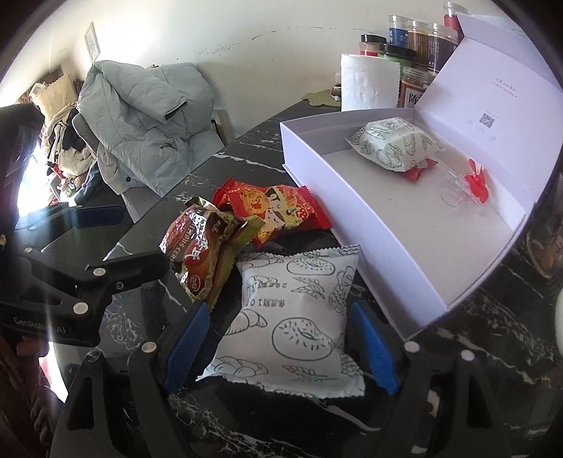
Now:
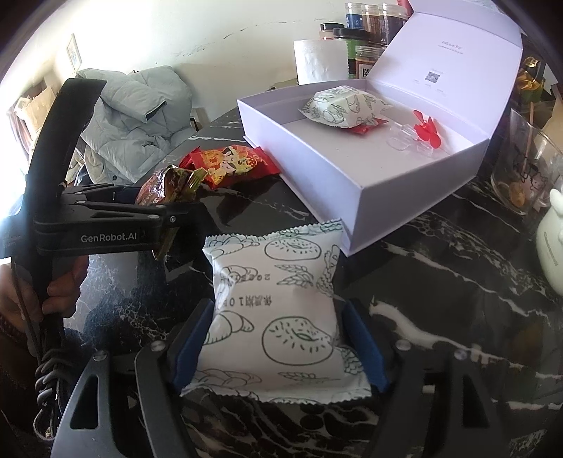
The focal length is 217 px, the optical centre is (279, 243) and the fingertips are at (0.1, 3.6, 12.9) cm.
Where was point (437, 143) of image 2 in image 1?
[484, 197]
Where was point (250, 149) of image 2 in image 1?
[296, 190]
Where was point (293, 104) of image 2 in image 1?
[340, 132]
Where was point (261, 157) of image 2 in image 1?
[311, 206]
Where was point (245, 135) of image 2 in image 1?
[285, 164]
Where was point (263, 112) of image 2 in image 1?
[307, 142]
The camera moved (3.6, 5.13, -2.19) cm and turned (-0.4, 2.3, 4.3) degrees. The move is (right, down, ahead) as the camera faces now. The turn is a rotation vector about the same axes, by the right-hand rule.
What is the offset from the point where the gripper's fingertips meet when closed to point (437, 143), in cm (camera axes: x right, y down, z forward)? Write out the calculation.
Same point in image 1: (484, 197)
Lens distortion: too large to triangulate
Depth ≈ 19.6 cm
Right of the camera ≈ 19.8 cm
Down from the camera ≈ -12.5 cm
From the fingertips = (right, down, depth) - fingertips = (19.8, -12.5, 19.6) - (0.1, 3.6, 12.9) = (19.7, -16.1, 6.7) cm
Between the fingers? no
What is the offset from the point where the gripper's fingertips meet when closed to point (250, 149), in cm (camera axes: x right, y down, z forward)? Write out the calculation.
Same point in image 1: (296, 190)
Lens distortion: too large to triangulate
Depth ≈ 21.1 cm
Right of the camera ≈ -3.1 cm
Down from the camera ≈ -9.9 cm
From the fingertips = (right, down, depth) - fingertips = (-3.1, -9.9, 21.1) - (0.1, 3.6, 12.9) = (-3.2, -13.5, 8.2) cm
Between the fingers? no
